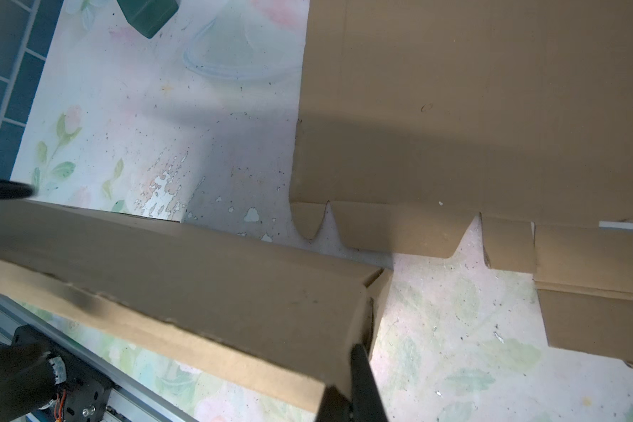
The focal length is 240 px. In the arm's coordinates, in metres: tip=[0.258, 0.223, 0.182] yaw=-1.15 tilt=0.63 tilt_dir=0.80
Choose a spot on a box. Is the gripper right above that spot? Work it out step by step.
Box: pixel (502, 108)
Spot straight below the gripper: (386, 287)
Gap right in the image ≈ 0.121 m
Gap up in the image ≈ 0.174 m
Image right, in the arm's axes = (cos(yaw), sin(yaw)) = (cos(-1.15), sin(-1.15)) = (0.408, -0.913)
Image up, in the arm's axes = (-sin(yaw), cos(yaw)) = (0.913, 0.408)
Move = gap right × image right + gap up × image up = 0.121 × (0.408, -0.913) + 0.174 × (0.913, 0.408) = (0.208, -0.039) m
Goal = tip + move = (0.258, 0.223) + (0.208, -0.039) = (0.466, 0.184) m
Length of the move = √(0.208² + (-0.039)²) = 0.212 m
Lined up (within 0.02 m)? 0.212 ≥ 0.02, so no
